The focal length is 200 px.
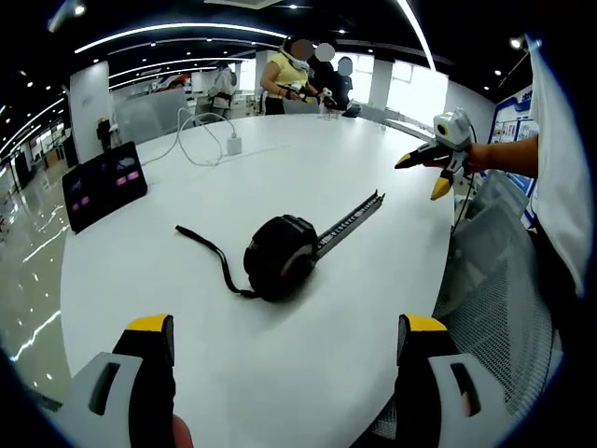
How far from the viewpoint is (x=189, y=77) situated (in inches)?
158.93

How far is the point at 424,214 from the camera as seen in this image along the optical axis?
0.408 meters

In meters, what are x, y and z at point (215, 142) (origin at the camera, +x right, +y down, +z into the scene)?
(-0.298, -0.324, 0.675)

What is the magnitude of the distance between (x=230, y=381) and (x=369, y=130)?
1.531 meters

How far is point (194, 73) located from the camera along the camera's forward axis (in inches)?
158.49

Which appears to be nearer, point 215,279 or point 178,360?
point 178,360

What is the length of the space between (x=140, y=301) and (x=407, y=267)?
401mm

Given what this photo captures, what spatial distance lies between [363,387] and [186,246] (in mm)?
307

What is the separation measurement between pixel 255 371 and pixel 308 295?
11.3cm

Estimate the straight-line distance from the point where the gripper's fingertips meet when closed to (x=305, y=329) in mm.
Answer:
103

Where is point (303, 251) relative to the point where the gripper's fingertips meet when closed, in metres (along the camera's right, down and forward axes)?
(0.007, -0.033, 0.082)

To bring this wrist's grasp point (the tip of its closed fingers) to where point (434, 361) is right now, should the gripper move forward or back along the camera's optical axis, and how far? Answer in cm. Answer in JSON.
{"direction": "back", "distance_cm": 6.1}

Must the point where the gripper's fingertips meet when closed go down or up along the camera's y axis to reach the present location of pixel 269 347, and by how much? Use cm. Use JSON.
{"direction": "down", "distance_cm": 6.9}

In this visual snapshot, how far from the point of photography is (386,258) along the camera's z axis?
0.291 meters

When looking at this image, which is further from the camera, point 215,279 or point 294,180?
point 294,180

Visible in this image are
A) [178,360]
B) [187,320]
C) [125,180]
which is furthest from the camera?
[125,180]

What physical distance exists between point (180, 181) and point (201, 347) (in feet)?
1.318

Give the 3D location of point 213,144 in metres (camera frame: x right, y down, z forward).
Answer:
(-0.302, -0.310, 0.660)

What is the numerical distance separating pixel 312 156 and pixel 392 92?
490.8 centimetres

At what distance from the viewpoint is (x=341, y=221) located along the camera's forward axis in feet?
1.089

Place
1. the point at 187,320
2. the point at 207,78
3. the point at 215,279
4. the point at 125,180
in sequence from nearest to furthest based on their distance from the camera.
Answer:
1. the point at 187,320
2. the point at 215,279
3. the point at 125,180
4. the point at 207,78

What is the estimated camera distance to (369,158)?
68.4 cm

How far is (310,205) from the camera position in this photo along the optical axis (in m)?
0.384

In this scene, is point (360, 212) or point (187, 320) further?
point (360, 212)

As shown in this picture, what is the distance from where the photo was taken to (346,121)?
1377mm

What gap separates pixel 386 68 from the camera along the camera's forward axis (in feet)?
10.807

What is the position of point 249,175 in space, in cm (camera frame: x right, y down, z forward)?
(-10.6, -12.2, 46.2)
